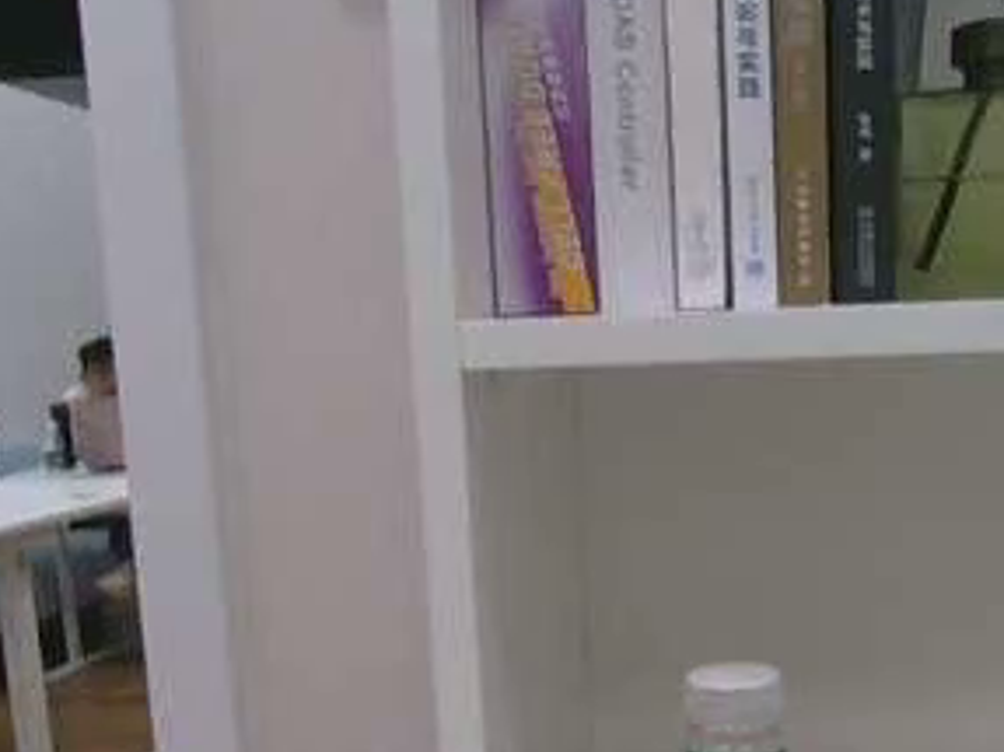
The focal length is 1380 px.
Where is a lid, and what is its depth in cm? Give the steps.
Position in the image: (739, 690)
Edge pixels: (687, 694), (781, 694)
Apparent size = 781 - 687 = 94 px
True size ~ 3.7 cm
Distance from the camera = focal length * true size / apparent size = 1380 * 3.7 / 94 = 54.3 cm
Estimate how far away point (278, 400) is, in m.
0.777
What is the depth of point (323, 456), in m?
0.780
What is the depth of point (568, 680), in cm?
71.4
